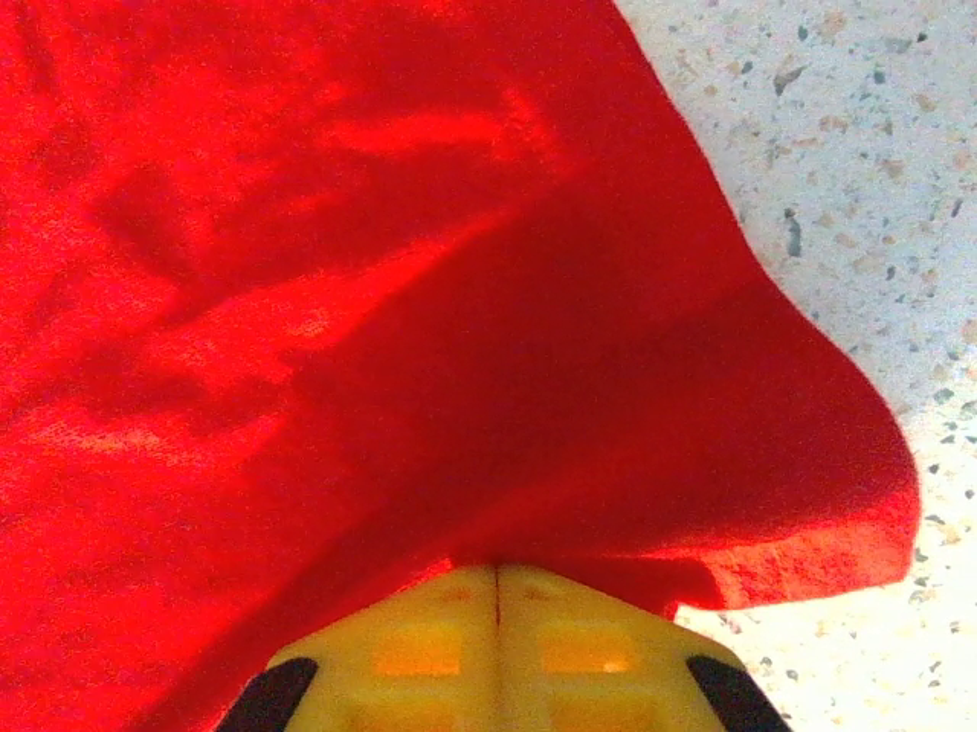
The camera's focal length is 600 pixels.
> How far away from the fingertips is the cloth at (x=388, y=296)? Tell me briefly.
From the end effector fingertips to the cloth at (x=388, y=296) it is 5 centimetres.
